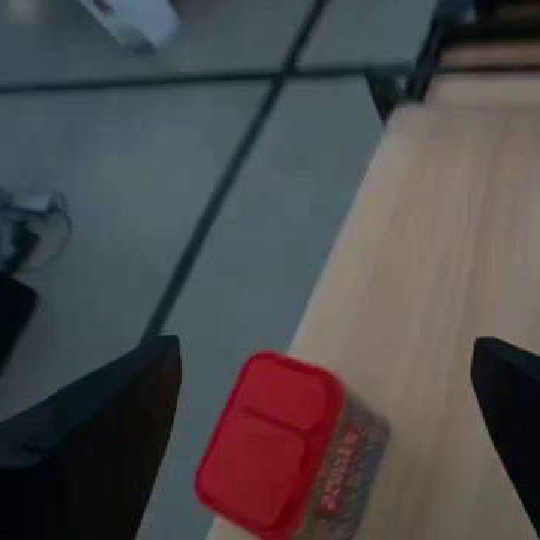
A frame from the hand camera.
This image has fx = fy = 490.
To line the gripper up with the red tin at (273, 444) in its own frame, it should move 16 millimetres left and 63 millimetres down.
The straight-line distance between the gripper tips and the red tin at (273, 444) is 81 millimetres.
